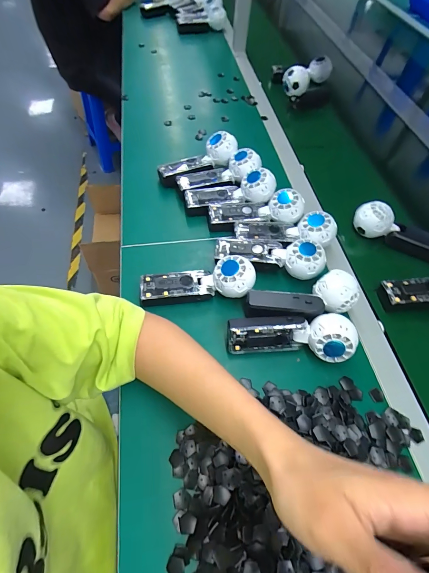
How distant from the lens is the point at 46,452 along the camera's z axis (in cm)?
32.6

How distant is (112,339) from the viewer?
0.32 m

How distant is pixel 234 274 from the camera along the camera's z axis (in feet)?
1.40

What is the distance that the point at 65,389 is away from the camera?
303 mm

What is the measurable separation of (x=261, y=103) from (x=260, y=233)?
1.513 feet

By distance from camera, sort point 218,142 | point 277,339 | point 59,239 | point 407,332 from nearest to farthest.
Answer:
point 277,339
point 407,332
point 218,142
point 59,239

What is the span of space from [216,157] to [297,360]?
414 millimetres

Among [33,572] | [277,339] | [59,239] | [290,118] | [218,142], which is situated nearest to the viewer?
[33,572]

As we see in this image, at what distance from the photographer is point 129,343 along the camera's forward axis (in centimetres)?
32.4

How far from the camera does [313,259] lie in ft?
1.47

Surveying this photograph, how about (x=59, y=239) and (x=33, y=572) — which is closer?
(x=33, y=572)

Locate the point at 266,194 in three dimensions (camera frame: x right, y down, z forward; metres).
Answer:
(0.094, -0.166, 0.533)

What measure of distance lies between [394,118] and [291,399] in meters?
1.62

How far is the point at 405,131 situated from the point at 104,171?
5.077 feet

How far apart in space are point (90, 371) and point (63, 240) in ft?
4.55

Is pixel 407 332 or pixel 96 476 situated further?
pixel 407 332

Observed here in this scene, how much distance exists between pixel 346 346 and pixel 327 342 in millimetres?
23

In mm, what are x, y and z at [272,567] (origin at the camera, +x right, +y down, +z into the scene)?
(57, 275, 292)

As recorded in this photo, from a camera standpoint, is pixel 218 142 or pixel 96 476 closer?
pixel 96 476

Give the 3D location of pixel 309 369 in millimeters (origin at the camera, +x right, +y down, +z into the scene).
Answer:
(133, 117, 416)

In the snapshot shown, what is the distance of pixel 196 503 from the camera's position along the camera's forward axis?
0.32m

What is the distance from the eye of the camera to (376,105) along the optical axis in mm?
1512

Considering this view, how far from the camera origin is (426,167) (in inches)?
50.21
